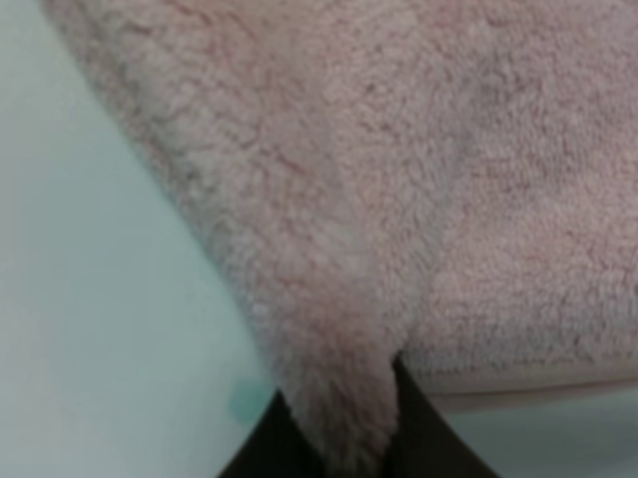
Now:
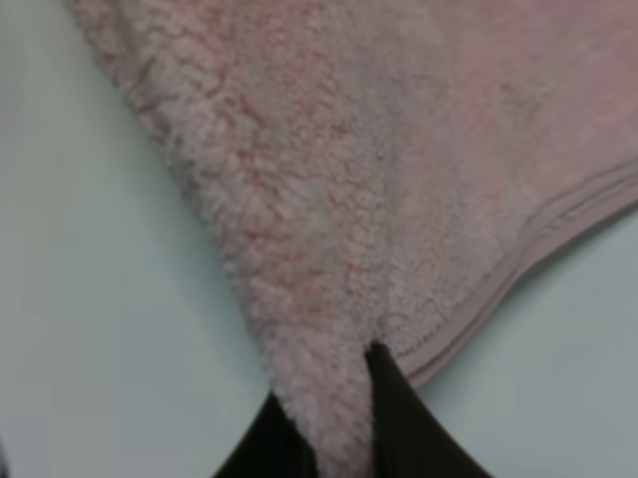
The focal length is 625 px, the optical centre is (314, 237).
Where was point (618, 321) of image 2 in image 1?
out of view
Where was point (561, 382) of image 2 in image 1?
out of view
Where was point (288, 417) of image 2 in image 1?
on the gripper
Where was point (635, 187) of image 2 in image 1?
out of view
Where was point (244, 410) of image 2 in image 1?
out of view
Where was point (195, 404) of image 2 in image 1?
out of view
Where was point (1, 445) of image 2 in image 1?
out of view
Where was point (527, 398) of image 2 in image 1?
out of view
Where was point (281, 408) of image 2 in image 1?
on the gripper
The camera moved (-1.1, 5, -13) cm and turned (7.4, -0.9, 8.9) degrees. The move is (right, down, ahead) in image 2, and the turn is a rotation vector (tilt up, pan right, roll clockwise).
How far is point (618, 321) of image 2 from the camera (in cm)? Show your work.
Same point in image 1: out of view, so can't triangulate
Estimated depth: about 25.6 cm
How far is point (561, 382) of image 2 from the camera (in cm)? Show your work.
Same point in image 1: out of view, so can't triangulate
Estimated depth: about 25.8 cm
